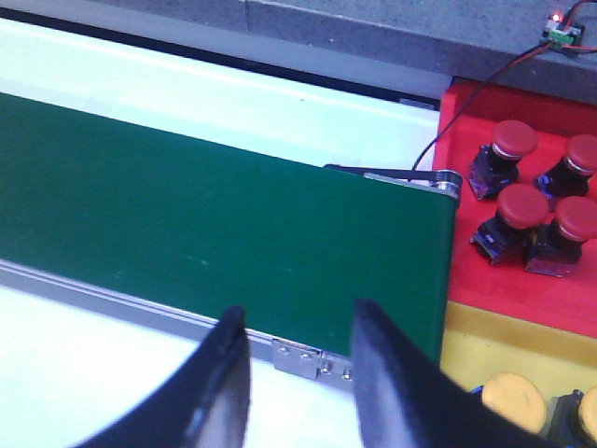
| the red tray at (471,251) distance from the point at (196,350) | 374 millimetres. |
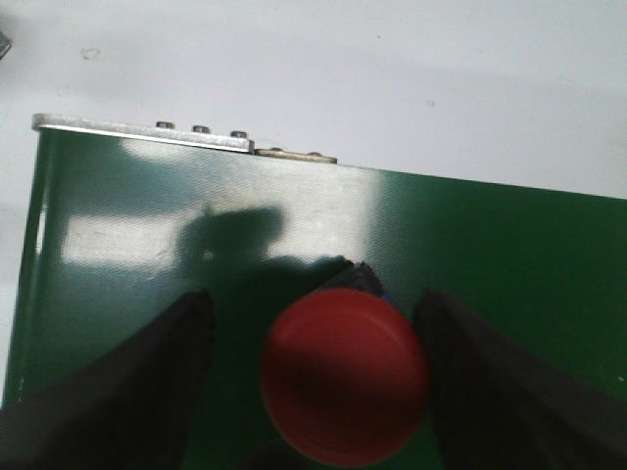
| the red button cap at (345,387) distance from the point at (277,190) | 94 millimetres. |
